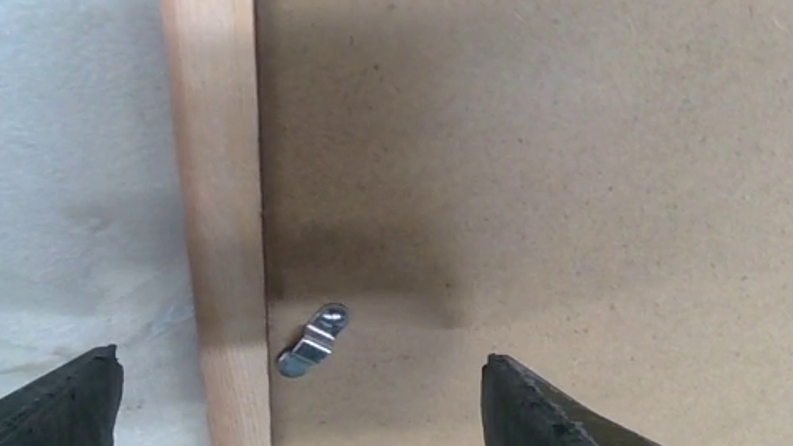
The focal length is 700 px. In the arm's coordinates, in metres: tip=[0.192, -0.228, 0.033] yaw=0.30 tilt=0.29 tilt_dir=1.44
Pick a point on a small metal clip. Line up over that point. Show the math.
Small metal clip: pixel (326, 324)
Spot straight below the gripper: (295, 312)
Gap right in the picture ~ 0.007 m
Gap up in the picture ~ -0.004 m
Picture right, in the arm's axes = (cos(yaw), sin(yaw)) = (cos(0.30), sin(0.30)) = (0.955, 0.296)
Picture up, in the arm's axes = (-sin(yaw), cos(yaw)) = (-0.296, 0.955)
Move = gap right * picture right + gap up * picture up = 0.007 * (0.955, 0.296) + (-0.004) * (-0.296, 0.955) = (0.008, -0.002) m
Goal = tip + move = (0.192, -0.228) + (0.008, -0.002) = (0.200, -0.230) m
Distance to move = sqrt(0.008**2 + (-0.002)**2) = 0.008 m
Lined up to begin with (within 0.02 m)? 0.008 < 0.02, so yes
